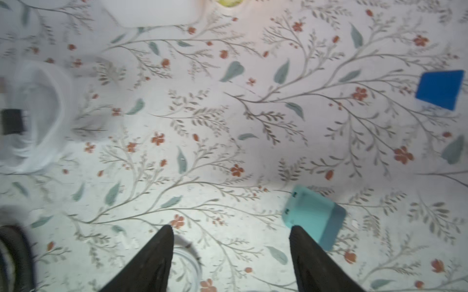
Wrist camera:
Which way should I jog the tool to line it up with the thin white coil at (x=189, y=259), left or right?
left
How far forward until the jaws are level with the thin white coil at (x=189, y=259), in inches?
1.9
How far from the tips of my gripper is the teal adapter at (x=313, y=217), in inches?
3.8
The thin white coil at (x=189, y=259): how far above or below the gripper axis, as the wrist camera sees it, in inches?
down 4.1
